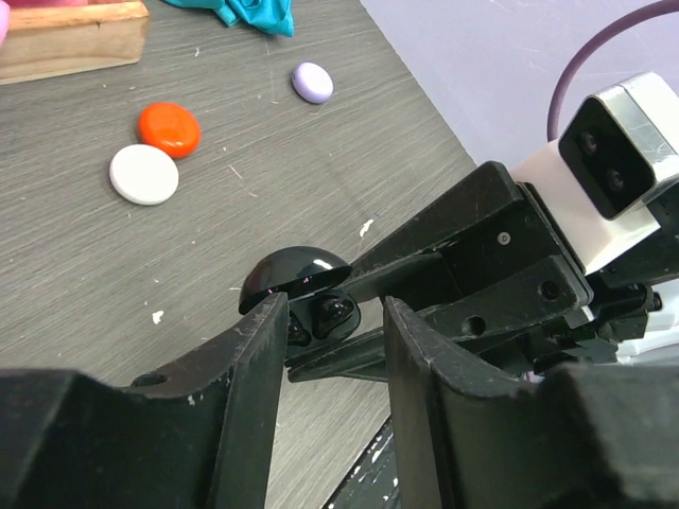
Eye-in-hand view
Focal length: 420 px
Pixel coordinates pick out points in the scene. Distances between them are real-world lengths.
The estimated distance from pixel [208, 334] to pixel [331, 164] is 9.2 inches.
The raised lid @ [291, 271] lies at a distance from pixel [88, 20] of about 11.1 inches.
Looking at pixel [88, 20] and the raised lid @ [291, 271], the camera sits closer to the raised lid @ [291, 271].
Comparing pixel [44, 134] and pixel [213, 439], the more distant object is pixel [44, 134].
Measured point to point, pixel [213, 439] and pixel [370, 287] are 5.2 inches apart.
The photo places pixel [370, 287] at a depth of 7.5 inches.
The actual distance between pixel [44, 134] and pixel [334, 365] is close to 11.3 inches.
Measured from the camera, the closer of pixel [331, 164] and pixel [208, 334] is pixel [208, 334].
